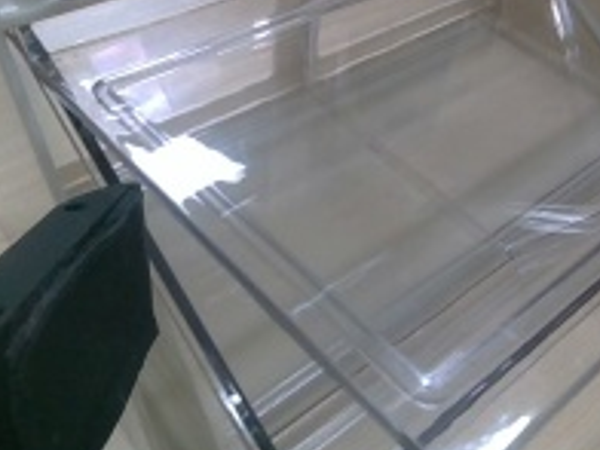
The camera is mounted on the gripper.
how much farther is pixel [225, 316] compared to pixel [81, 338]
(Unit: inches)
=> 5.4
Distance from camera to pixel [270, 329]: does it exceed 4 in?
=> yes
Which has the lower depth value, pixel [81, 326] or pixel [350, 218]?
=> pixel [81, 326]
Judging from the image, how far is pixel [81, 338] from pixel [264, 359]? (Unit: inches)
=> 5.2
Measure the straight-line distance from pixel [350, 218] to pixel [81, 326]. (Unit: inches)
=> 6.9
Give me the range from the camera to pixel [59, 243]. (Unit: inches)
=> 3.1
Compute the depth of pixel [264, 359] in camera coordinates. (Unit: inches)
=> 8.1
